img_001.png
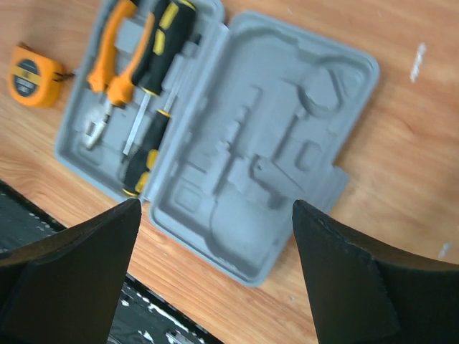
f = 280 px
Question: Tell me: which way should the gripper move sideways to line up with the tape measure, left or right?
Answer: Left.

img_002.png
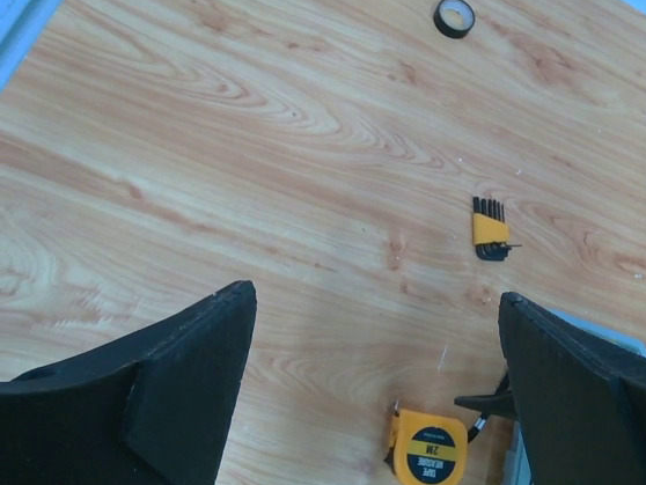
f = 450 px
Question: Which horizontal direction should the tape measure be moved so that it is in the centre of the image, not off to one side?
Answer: Left.

